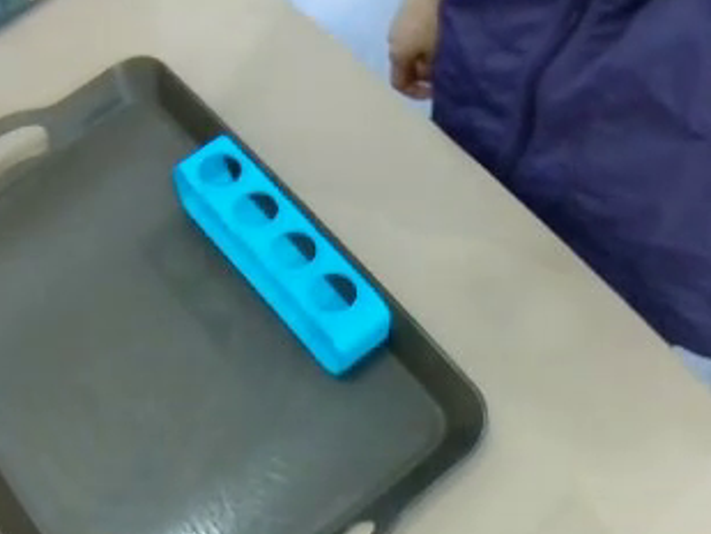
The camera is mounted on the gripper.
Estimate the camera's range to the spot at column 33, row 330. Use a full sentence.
Relative to the camera, the spot at column 33, row 330 sits at a depth of 54.4 cm.
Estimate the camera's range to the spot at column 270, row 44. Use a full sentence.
Looking through the camera, the spot at column 270, row 44 is about 66.4 cm away.
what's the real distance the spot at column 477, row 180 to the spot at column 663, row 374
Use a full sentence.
The spot at column 477, row 180 and the spot at column 663, row 374 are 19.1 cm apart.
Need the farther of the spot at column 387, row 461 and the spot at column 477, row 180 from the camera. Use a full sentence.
Depth comparison of the spot at column 387, row 461 and the spot at column 477, row 180: the farther is the spot at column 477, row 180.
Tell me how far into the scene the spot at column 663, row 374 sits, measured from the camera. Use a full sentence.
Along the camera's viewing axis, the spot at column 663, row 374 is 54.2 cm out.
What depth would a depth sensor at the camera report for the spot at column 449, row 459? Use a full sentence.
The spot at column 449, row 459 appears at a camera distance of 49.2 cm.
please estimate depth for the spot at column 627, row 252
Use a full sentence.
Along the camera's viewing axis, the spot at column 627, row 252 is 62.0 cm out.
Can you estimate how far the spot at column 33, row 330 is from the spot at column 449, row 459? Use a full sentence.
The distance from the spot at column 449, row 459 to the spot at column 33, row 330 is 29.3 cm.
